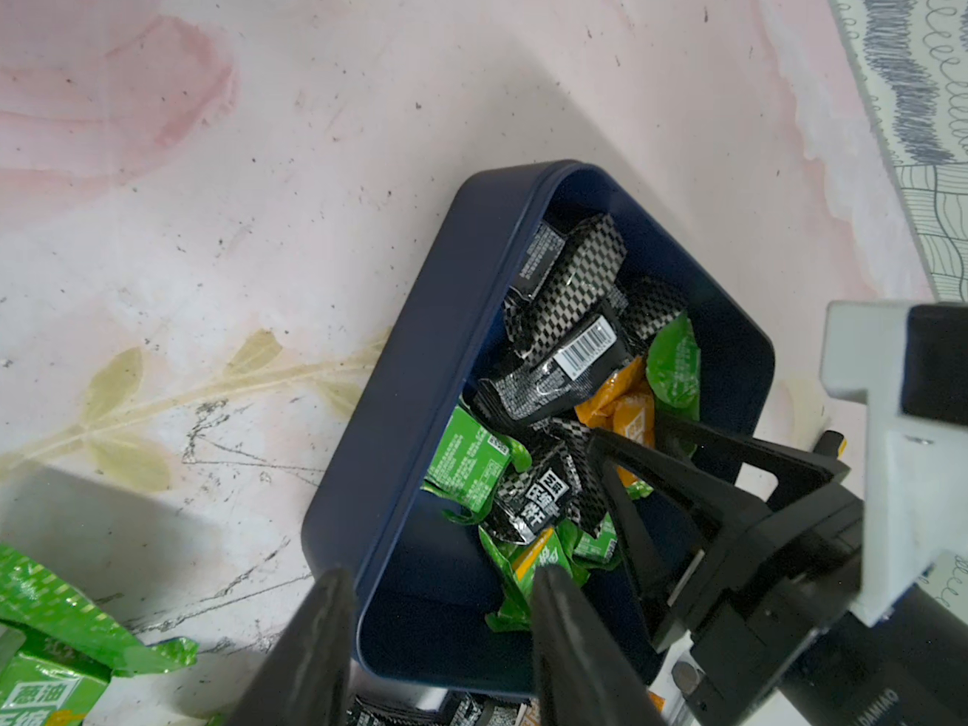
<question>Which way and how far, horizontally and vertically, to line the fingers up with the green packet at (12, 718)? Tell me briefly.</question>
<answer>0.130 m left and 0.081 m down, then it's aligned.</answer>
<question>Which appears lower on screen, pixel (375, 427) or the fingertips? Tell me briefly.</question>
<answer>In the picture, the fingertips appear lower than pixel (375, 427).</answer>
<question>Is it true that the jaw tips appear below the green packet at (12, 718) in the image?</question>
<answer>No.</answer>
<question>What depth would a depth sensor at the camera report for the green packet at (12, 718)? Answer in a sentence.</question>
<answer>It's roughly 0.149 m from the lens.</answer>
